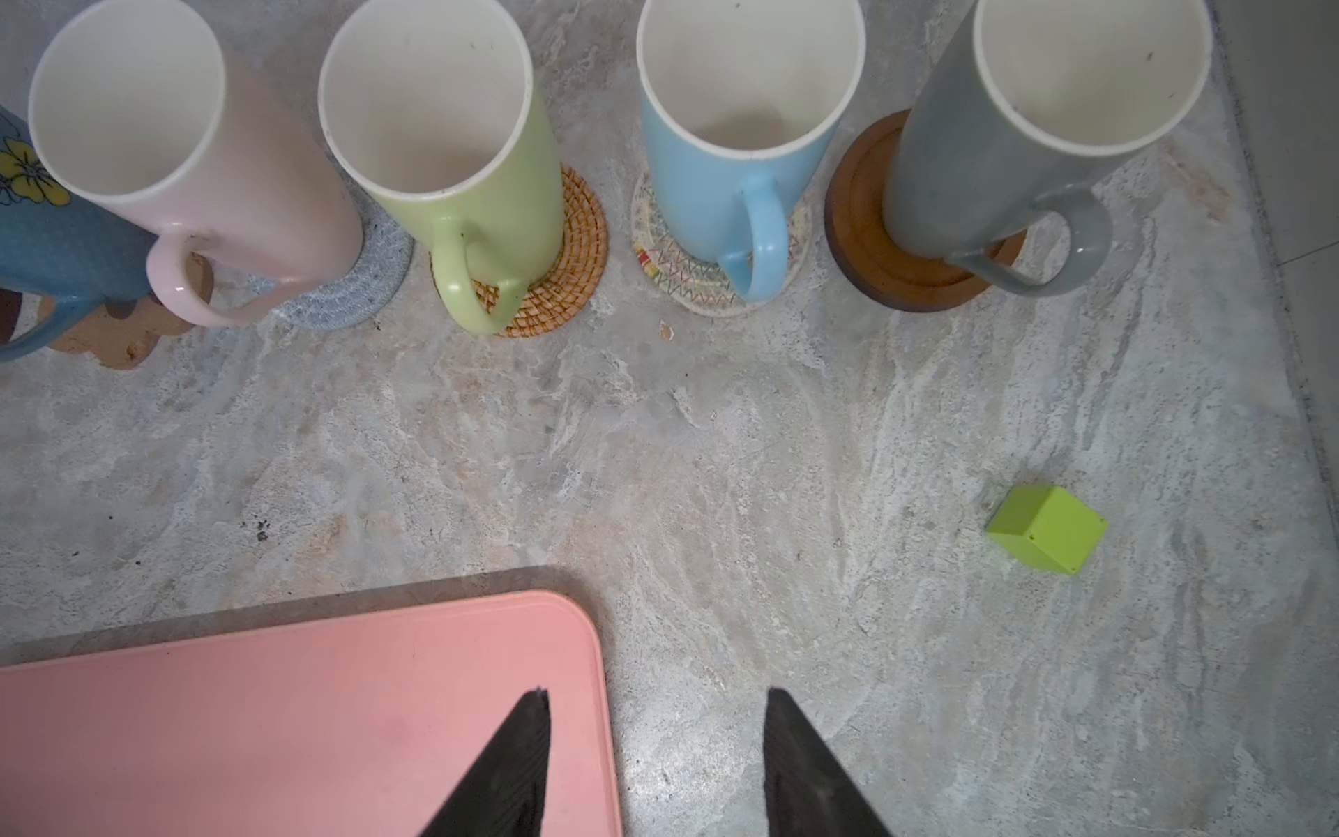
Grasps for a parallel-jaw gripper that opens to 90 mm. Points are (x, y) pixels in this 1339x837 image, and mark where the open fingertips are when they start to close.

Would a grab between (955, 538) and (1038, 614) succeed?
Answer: No

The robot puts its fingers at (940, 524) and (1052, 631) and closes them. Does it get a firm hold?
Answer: No

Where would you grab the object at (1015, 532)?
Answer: [[967, 483], [1089, 577]]

